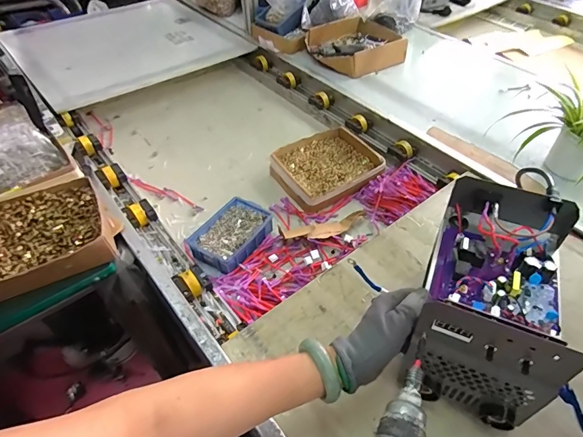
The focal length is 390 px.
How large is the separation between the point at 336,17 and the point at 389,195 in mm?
684

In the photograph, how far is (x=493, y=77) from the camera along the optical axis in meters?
1.03

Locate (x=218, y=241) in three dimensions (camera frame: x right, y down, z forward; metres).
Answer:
(-0.135, 0.044, 0.751)

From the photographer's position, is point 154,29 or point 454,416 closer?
point 454,416

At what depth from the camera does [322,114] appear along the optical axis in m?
1.06

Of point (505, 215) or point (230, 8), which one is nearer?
point (505, 215)

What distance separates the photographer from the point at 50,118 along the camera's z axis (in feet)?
3.22

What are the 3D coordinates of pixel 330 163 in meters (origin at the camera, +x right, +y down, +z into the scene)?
(0.095, -0.129, 0.902)

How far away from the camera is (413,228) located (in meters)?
0.69

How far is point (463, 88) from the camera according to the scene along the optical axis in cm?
110.6

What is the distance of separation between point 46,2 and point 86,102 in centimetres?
83.1

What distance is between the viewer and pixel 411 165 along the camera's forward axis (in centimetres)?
87.2

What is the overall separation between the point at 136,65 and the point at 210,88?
214mm

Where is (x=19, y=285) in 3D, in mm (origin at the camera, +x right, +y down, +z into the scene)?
(-398, 99, 615)

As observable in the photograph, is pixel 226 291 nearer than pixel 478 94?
Yes

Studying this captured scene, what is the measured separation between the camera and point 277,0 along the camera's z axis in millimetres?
1199

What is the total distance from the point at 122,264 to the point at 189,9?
1176mm

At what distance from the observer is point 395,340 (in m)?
0.40

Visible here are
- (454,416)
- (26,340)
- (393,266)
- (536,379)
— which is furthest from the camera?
(26,340)

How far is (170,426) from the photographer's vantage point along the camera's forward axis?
1.134ft

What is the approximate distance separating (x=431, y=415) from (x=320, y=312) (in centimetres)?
20.3

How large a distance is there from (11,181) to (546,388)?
0.86 metres

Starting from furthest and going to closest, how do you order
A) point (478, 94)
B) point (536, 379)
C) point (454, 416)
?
point (478, 94) > point (454, 416) > point (536, 379)
